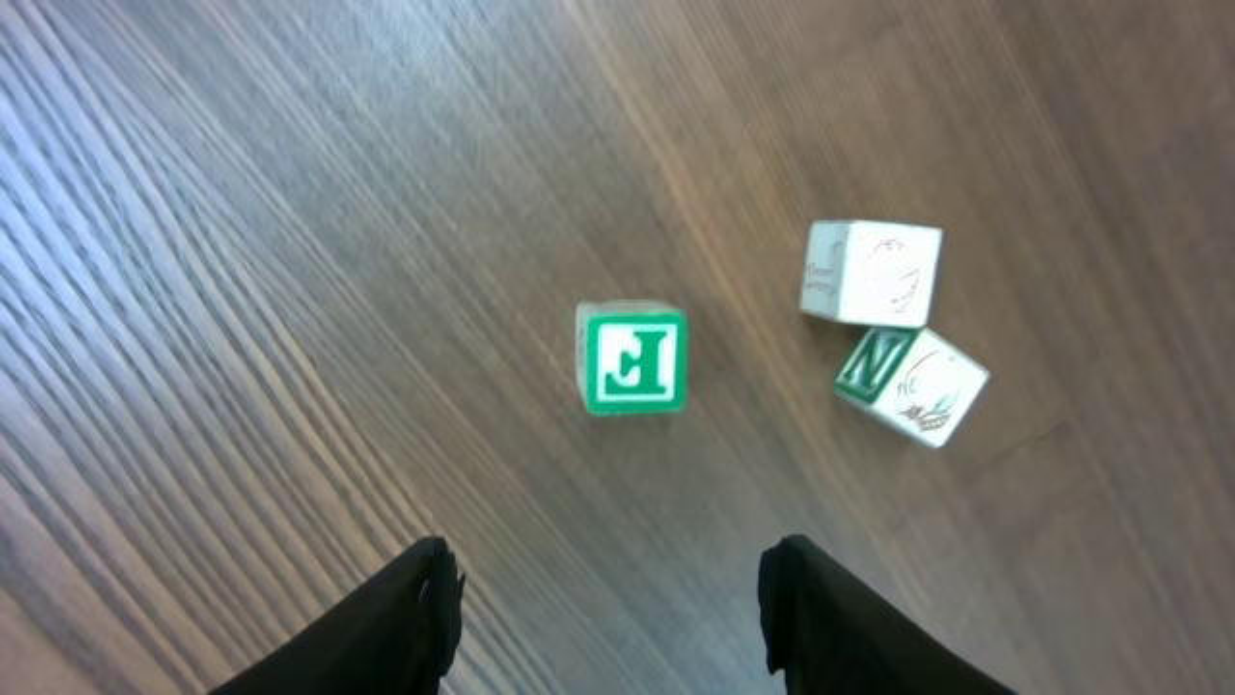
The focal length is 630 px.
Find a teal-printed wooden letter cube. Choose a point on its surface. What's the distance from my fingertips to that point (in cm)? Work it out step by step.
Where the fingertips would meet: at (612, 571), depth ≈ 9.5 cm
Teal-printed wooden letter cube: at (631, 334), depth ≈ 17.5 cm
Ahead = object depth - fingertip depth = 17.5 - 9.5 = 8.0 cm
Right of the fingertips ≈ 0.5 cm
Down from the fingertips ≈ -3.8 cm
Distance = sqrt(ahead^2 + right^2 + down^2) = sqrt(8.0^2 + 0.5^2 + (-3.8)^2) = 8.9 cm
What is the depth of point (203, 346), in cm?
19.2
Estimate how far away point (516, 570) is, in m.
0.22
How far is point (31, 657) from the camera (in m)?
0.20
